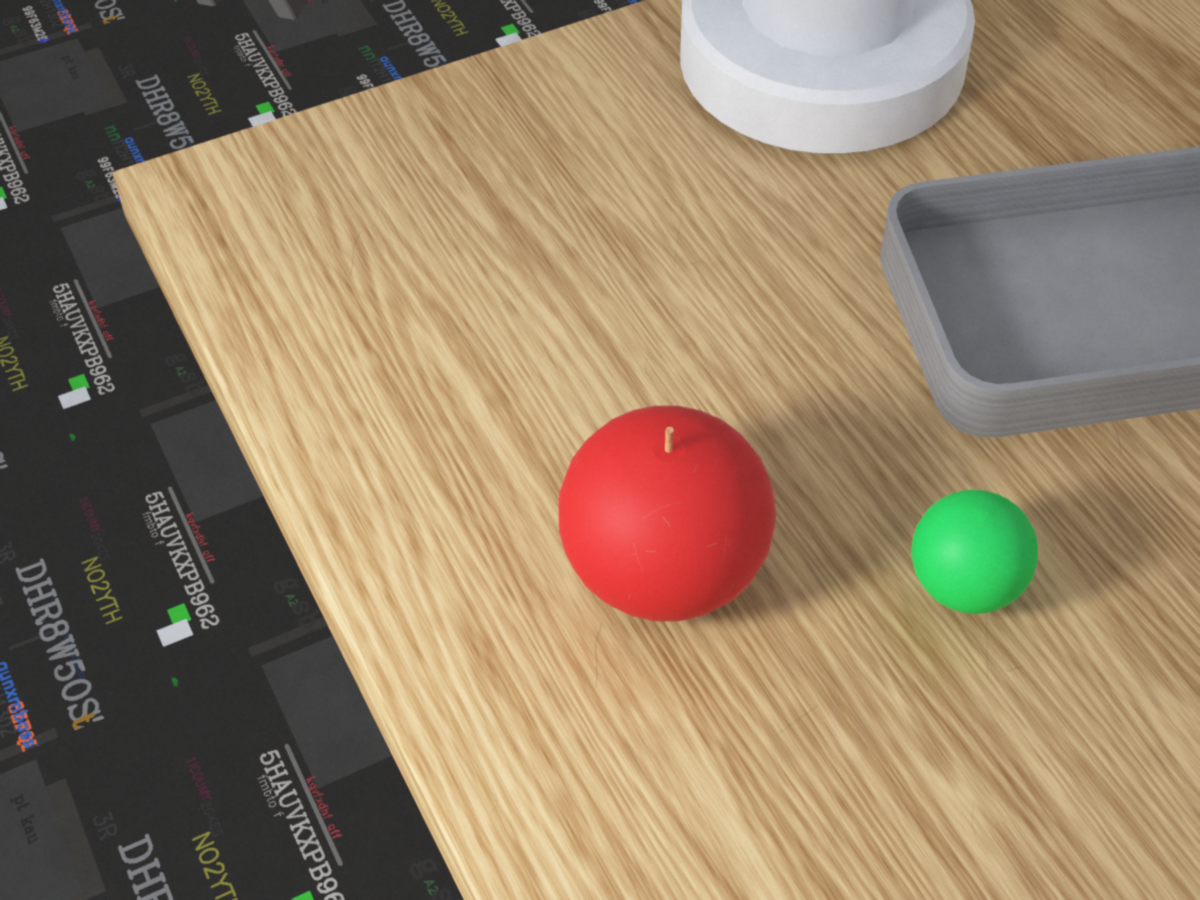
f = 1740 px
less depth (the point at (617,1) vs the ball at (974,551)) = ball at (974,551)
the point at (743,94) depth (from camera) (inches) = 29.5
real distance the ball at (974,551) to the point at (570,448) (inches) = 6.3
